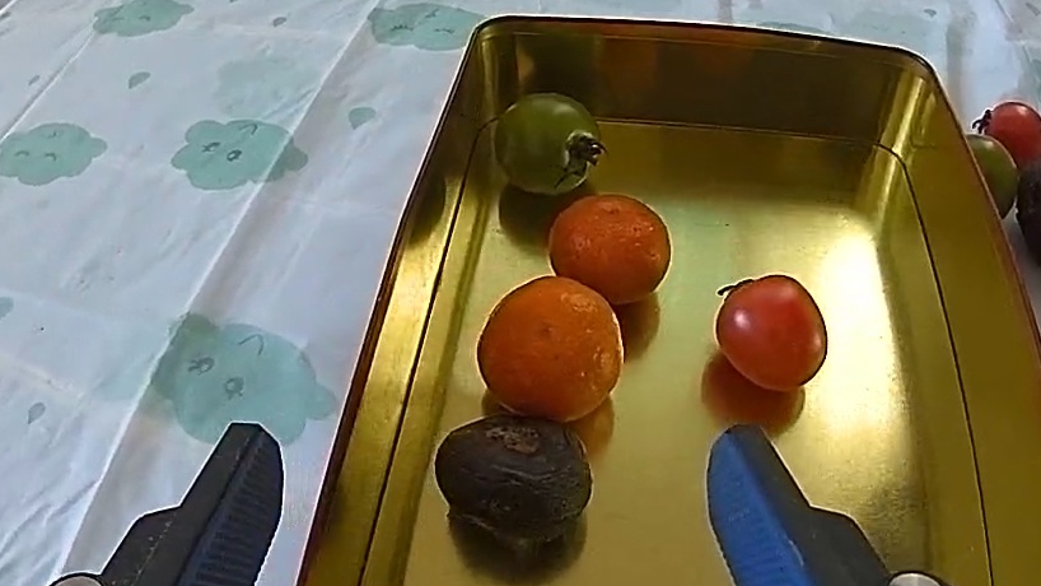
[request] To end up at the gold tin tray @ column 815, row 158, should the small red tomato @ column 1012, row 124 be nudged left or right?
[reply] Left
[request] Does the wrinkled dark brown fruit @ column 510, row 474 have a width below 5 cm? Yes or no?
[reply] Yes
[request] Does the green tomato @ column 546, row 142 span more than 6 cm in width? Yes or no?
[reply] No
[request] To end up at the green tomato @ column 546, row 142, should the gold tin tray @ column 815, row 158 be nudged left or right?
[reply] Left
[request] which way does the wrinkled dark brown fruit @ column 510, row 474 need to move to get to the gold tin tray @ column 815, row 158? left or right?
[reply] Right
